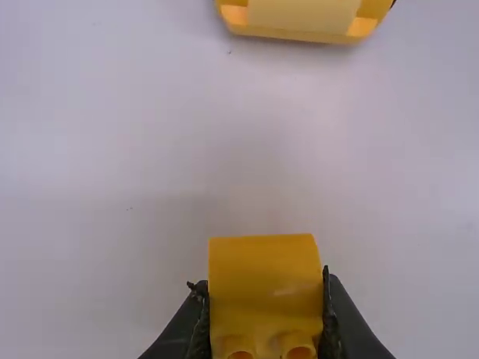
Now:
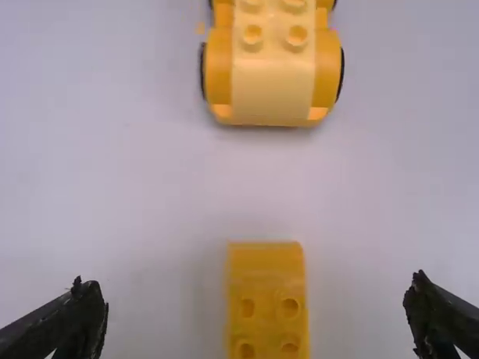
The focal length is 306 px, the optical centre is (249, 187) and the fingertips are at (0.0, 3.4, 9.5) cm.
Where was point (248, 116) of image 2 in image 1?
[268, 26]
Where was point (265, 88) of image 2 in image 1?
out of view
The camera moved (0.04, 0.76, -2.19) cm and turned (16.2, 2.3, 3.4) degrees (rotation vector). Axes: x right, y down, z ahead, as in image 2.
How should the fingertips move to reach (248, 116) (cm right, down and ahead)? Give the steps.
In image 1: (268, 26)
Lens distortion: small
With the camera's turn undone = (268, 26) rotated by (-16.2, -2.3, -3.4) degrees = (248, 124)
Parallax in y = 124 - 116 = 8 px, too small to triangulate
Depth ~ 12.9 cm
Right of the camera = (x - centre x) * depth / focal length = (248 - 249) * 12.9 / 306 = 0.0 cm
Down from the camera = (y - centre y) * depth / focal length = (116 - 187) * 12.9 / 306 = -3.0 cm
Offset = (right, down, depth) - fingertips = (0.0, -3.0, 12.9) - (0.0, 3.4, 9.5) = (0.0, -6.4, 3.4) cm
If I closed now, would that point be between the fingertips? no
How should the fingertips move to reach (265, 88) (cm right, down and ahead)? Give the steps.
In image 1: out of view, so can't triangulate
Depth ~ 11.8 cm
Right of the camera = (x - centre x) * depth / focal length = (265 - 249) * 11.8 / 306 = 0.6 cm
Down from the camera = (y - centre y) * depth / focal length = (88 - 187) * 11.8 / 306 = -3.8 cm
Offset = (right, down, depth) - fingertips = (0.6, -3.8, 11.8) - (0.0, 3.4, 9.5) = (0.6, -7.2, 2.3) cm
If I closed now, would that point be between the fingertips? no
